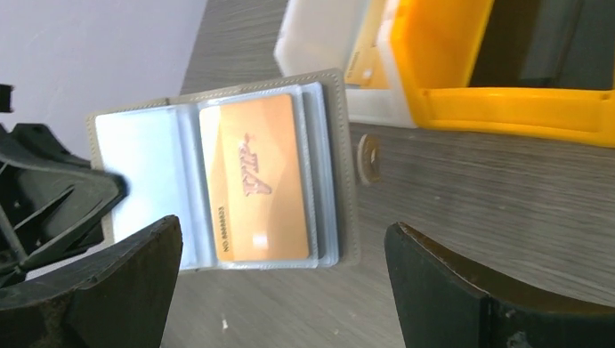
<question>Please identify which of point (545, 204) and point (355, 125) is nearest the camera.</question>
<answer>The nearer one is point (545, 204).</answer>
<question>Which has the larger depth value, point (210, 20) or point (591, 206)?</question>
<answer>Point (210, 20) is further away.</answer>
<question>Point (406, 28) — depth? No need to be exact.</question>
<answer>It's roughly 232 millimeters from the lens.</answer>
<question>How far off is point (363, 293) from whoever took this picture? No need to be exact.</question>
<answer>Estimated at 304 millimeters.</answer>
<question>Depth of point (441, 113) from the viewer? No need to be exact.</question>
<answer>Around 247 millimeters.</answer>
